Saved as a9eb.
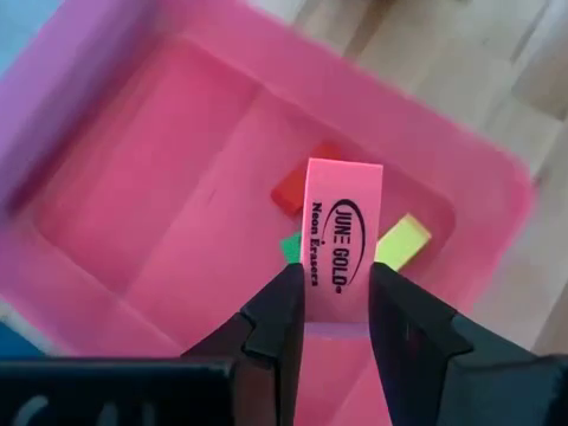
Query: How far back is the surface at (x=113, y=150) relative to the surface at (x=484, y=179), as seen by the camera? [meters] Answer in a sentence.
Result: Compared with the surface at (x=484, y=179), the surface at (x=113, y=150) is farther from the lens by 0.071 m.
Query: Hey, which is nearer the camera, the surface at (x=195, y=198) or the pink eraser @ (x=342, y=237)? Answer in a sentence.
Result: Between the surface at (x=195, y=198) and the pink eraser @ (x=342, y=237), the one that comes first in depth is the pink eraser @ (x=342, y=237).
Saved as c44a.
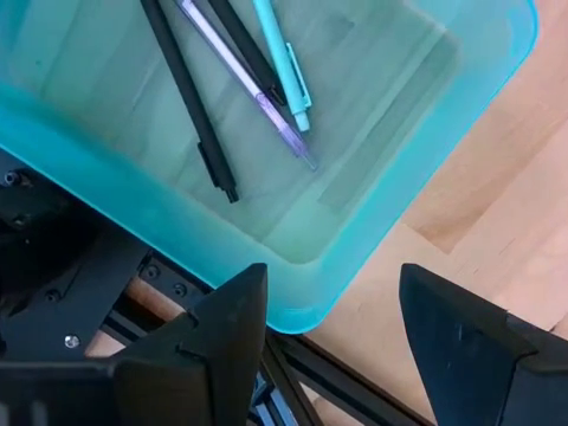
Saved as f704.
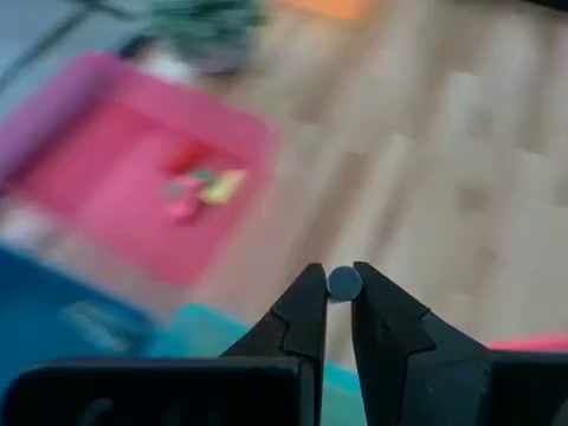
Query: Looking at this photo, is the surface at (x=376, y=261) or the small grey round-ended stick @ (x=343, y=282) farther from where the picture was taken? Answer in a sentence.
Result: When the surface at (x=376, y=261) and the small grey round-ended stick @ (x=343, y=282) are compared by camera distance, the farther is the surface at (x=376, y=261).
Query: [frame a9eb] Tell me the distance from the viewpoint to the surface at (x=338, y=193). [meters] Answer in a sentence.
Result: The picture puts the surface at (x=338, y=193) at a depth of 0.103 m.
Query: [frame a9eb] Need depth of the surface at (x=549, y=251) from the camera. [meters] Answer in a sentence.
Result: Looking through the camera, the surface at (x=549, y=251) is about 0.219 m away.
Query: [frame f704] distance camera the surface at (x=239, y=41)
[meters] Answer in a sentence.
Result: The surface at (x=239, y=41) appears at a camera distance of 0.449 m.
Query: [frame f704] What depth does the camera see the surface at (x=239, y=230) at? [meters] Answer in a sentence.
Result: From the look of it, the surface at (x=239, y=230) is 0.410 m from the camera.
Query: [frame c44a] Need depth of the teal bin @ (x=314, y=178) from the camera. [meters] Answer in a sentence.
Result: From the look of it, the teal bin @ (x=314, y=178) is 0.243 m from the camera.
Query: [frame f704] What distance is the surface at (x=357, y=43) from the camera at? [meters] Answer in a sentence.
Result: The camera depth at the surface at (x=357, y=43) is 0.549 m.
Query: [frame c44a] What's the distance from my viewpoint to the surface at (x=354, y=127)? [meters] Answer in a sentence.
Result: The depth of the surface at (x=354, y=127) is 0.233 m.
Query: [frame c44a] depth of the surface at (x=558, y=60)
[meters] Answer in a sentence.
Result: The surface at (x=558, y=60) has a depth from the camera of 0.208 m.
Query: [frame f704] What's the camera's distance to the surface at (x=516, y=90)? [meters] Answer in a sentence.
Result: From where the picture was taken, the surface at (x=516, y=90) is about 0.497 m away.
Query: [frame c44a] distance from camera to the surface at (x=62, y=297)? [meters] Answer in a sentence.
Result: The surface at (x=62, y=297) is at a depth of 0.255 m.
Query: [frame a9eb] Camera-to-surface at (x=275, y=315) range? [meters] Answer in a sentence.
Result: The distance from the camera to the surface at (x=275, y=315) is 0.074 m.
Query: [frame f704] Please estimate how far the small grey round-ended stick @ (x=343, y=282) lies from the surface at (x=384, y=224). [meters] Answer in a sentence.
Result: The Euclidean distance from the small grey round-ended stick @ (x=343, y=282) to the surface at (x=384, y=224) measures 0.325 m.
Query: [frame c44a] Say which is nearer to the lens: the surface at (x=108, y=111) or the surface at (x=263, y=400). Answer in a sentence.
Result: From the camera's viewpoint, the closer of the surface at (x=108, y=111) and the surface at (x=263, y=400) is the surface at (x=263, y=400).
